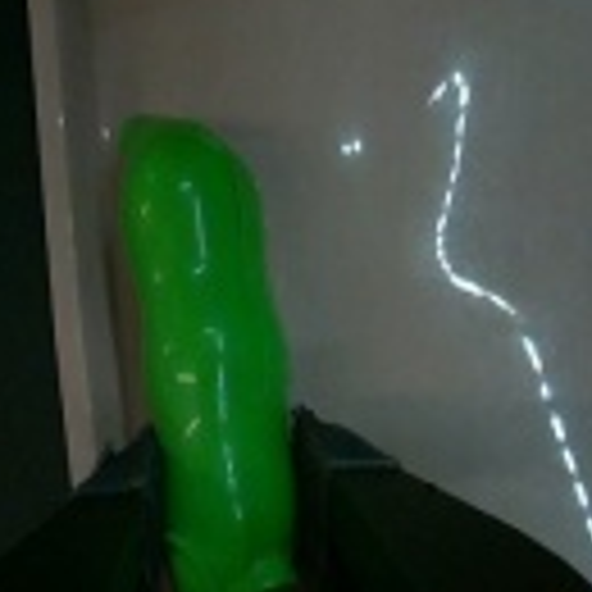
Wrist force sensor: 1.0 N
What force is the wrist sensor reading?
The wrist force sensor reads 1.0 N.
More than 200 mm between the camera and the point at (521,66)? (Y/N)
N
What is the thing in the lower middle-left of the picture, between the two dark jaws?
It is a long, rounded, shiny green object with a slightly bumpy shape.
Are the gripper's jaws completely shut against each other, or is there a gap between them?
The jaws are apart, with a gap between them.
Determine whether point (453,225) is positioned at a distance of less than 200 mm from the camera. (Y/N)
Y
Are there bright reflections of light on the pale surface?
Yes, there are bright white reflections on it.
